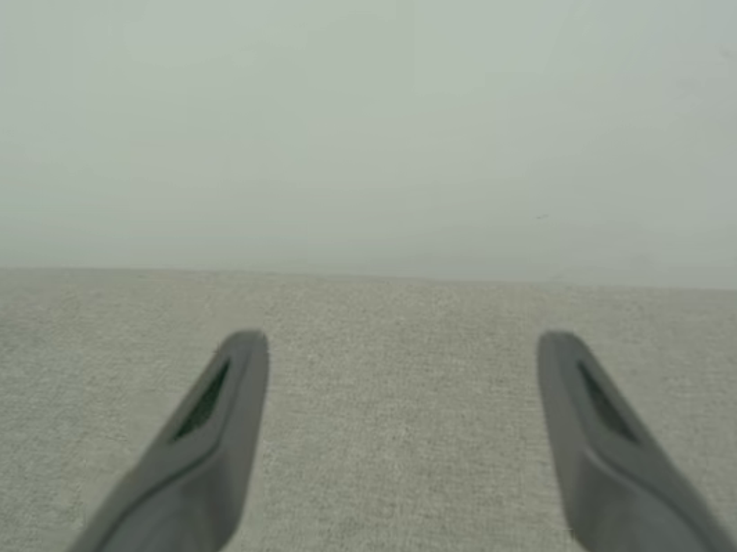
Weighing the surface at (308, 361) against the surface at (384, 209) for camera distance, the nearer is the surface at (308, 361).
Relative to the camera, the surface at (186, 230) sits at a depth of seventy centimetres.
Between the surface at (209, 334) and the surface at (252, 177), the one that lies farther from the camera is the surface at (252, 177).
